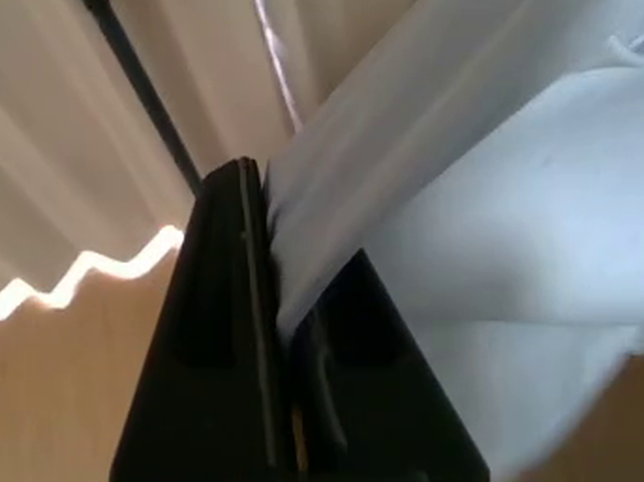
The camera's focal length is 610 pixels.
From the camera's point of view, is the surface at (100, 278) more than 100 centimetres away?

Yep

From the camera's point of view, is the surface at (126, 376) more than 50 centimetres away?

Yep

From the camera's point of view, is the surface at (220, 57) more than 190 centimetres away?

Nope

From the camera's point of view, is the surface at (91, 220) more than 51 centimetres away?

Yep

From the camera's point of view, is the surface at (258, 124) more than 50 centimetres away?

Yep

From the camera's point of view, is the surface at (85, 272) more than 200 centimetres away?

Nope

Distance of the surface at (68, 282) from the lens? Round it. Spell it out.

One hundred thirty-five centimetres

